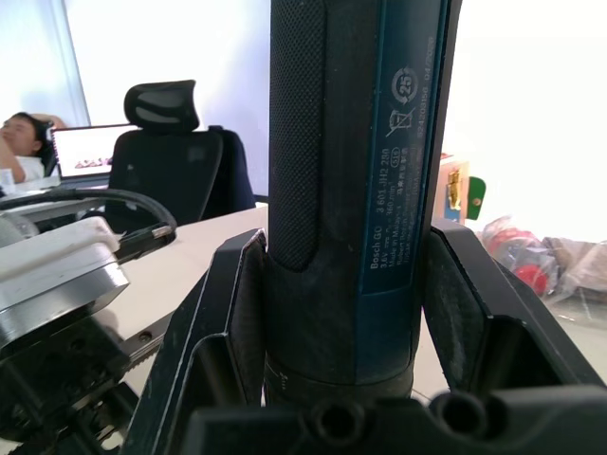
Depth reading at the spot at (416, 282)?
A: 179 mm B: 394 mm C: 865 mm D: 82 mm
D
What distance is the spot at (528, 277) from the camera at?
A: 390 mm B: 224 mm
A
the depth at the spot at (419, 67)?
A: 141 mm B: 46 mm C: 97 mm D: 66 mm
D
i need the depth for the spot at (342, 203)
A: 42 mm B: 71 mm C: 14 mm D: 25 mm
B
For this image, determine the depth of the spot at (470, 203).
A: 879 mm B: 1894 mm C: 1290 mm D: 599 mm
D
